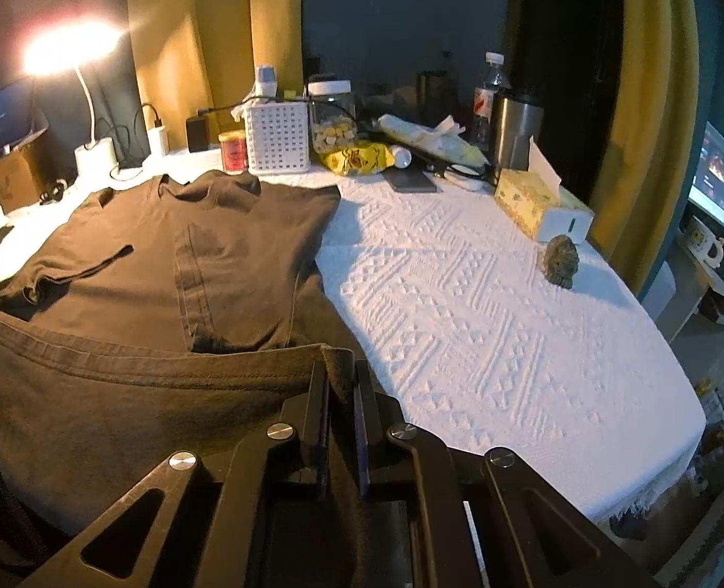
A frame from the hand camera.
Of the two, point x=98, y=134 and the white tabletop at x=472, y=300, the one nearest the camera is the white tabletop at x=472, y=300.
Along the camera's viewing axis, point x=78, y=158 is 16.0 in out.
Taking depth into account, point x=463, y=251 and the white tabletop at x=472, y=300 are 3.0 in apart.
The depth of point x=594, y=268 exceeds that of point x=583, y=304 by 1.9 in.
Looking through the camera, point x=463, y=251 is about 12.7 in away.
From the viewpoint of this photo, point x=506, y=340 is 9.3 in away.
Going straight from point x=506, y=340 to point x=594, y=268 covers 8.1 in.
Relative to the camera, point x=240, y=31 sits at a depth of 15.1 in.
